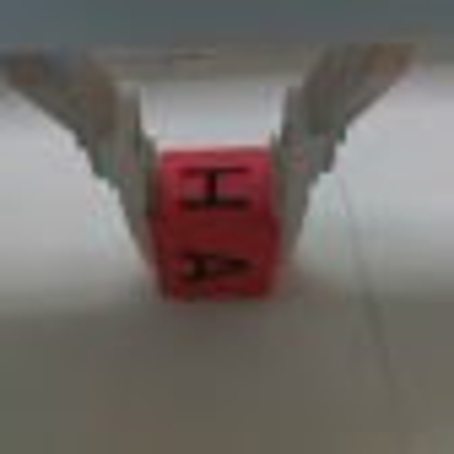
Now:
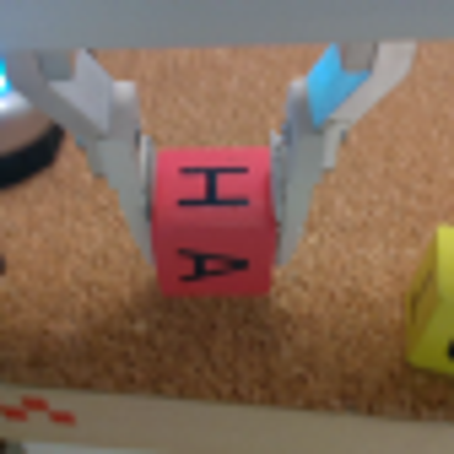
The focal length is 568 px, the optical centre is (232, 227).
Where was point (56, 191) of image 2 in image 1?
out of view
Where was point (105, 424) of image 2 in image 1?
out of view
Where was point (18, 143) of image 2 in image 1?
out of view
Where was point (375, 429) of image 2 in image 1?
out of view
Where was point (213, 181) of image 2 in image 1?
moved
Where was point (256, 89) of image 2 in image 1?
out of view
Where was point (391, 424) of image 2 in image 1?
out of view
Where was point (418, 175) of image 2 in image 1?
out of view
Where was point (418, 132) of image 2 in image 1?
out of view
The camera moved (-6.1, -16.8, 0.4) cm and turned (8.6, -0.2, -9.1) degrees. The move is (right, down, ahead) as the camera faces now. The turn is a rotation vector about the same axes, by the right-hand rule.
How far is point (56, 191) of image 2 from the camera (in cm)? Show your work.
In image 1: out of view, so can't triangulate
Estimated depth ~ 24.5 cm
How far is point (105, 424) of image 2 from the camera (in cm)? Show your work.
In image 1: out of view, so can't triangulate
Estimated depth ~ 19.2 cm
